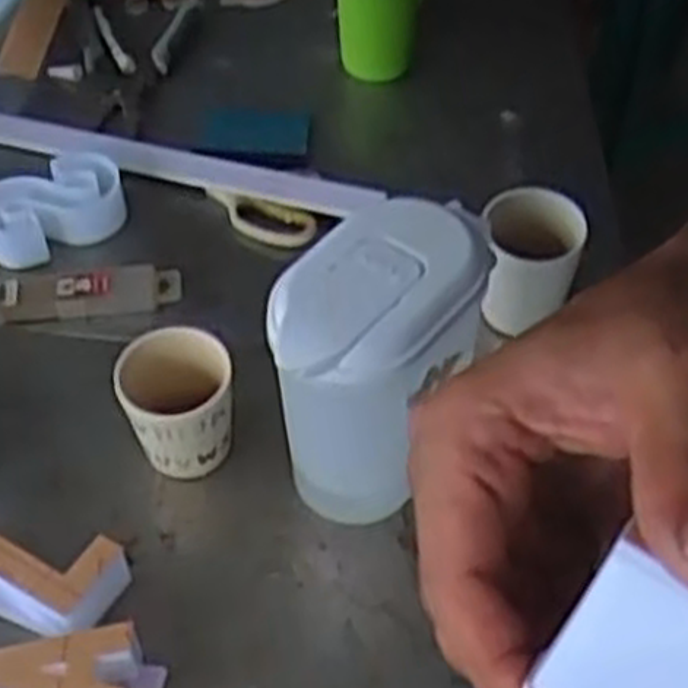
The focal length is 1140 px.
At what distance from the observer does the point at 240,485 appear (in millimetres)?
779

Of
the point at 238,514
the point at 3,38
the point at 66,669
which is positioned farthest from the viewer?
the point at 3,38

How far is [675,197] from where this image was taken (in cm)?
200.9

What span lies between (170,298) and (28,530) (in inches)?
8.40

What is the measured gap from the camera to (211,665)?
2.287ft

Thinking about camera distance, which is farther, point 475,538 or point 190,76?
point 190,76

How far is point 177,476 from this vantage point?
30.58 inches

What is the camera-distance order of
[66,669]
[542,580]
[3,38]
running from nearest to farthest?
[542,580] < [66,669] < [3,38]

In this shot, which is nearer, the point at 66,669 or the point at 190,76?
the point at 66,669

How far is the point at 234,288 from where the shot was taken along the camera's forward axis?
904 millimetres

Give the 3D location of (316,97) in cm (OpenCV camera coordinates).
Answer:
(-2.5, -22.0, 101.9)

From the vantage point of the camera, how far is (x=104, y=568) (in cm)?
68.7

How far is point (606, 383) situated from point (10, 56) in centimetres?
86.5

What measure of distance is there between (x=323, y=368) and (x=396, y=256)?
0.085 m

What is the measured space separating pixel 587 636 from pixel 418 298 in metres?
0.416

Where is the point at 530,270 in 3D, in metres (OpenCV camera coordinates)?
(0.129, -0.050, 0.784)

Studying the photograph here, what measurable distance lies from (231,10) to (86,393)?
46.0 centimetres

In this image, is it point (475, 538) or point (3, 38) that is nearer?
point (475, 538)

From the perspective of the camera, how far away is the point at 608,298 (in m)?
0.286

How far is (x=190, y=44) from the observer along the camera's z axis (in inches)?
42.09

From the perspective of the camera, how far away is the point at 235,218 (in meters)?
0.934

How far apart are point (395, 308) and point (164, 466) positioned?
22.6cm

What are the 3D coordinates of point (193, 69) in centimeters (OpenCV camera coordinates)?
(-13.7, -25.0, 104.4)
